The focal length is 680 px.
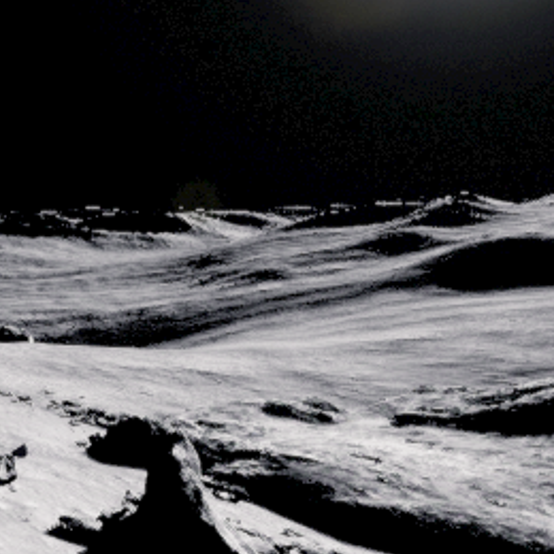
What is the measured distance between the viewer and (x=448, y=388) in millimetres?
49417

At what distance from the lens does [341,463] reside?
95.0ft

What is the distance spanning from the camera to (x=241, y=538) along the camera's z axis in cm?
1673

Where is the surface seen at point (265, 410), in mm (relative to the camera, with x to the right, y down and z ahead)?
(-1130, 8662, 43549)

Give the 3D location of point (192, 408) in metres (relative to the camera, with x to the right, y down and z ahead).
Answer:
(-6.08, 9.23, 46.19)

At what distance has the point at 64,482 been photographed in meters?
20.1

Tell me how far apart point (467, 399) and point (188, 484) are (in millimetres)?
33205

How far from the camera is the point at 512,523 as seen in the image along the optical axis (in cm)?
2581

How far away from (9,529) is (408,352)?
68014 millimetres

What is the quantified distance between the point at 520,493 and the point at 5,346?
187ft

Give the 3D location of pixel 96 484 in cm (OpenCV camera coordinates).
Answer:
(-595, 690, 2123)

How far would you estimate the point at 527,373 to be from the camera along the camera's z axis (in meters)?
65.7

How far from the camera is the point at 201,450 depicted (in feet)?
100

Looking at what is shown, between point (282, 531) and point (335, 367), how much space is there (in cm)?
4820

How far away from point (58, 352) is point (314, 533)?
167 feet

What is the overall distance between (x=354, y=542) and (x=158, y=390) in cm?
3011

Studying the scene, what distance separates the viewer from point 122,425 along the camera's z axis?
29156mm

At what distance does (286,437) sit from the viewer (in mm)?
36272
